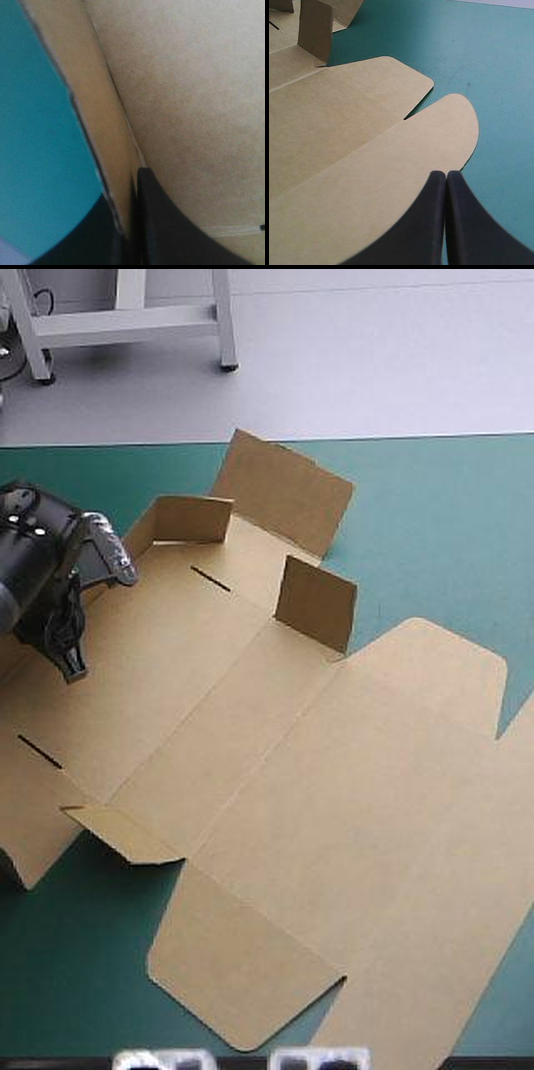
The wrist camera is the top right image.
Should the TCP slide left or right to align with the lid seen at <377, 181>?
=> left
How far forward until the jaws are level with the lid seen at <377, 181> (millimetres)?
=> approximately 115 mm
